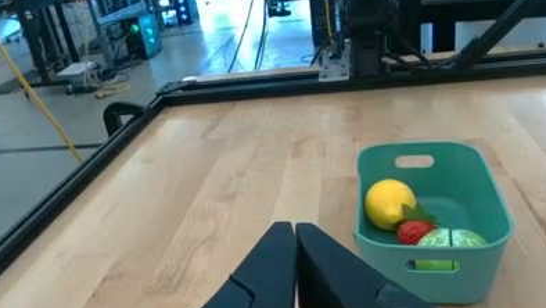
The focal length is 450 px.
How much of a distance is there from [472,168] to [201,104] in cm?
49.3

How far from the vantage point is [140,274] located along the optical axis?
38.7cm

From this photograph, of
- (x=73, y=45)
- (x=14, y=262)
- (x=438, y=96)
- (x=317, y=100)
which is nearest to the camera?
(x=14, y=262)

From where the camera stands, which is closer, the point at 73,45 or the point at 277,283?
the point at 277,283

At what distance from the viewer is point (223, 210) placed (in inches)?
18.28

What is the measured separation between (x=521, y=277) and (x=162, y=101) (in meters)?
0.617

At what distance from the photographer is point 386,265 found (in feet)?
0.992

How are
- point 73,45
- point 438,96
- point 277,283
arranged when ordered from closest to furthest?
point 277,283 < point 438,96 < point 73,45

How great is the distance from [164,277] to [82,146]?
8.688 ft

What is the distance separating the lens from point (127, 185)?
54.4 centimetres

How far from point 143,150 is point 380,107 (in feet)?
1.128

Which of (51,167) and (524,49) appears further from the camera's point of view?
(51,167)

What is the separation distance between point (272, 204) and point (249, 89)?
0.345 m

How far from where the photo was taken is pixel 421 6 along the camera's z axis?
103.2cm

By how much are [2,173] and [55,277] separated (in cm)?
260.2

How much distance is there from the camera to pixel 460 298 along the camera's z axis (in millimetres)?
301

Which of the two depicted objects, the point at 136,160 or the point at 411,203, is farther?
the point at 136,160

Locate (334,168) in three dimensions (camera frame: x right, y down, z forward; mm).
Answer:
(69, 17, 510)

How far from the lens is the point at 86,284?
0.383m

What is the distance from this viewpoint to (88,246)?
437 mm

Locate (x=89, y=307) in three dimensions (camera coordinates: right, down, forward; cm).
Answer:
(-15.0, 12.5, 35.6)

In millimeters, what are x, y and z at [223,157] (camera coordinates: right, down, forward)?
(-64, 5, 574)

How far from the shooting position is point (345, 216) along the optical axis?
423 millimetres
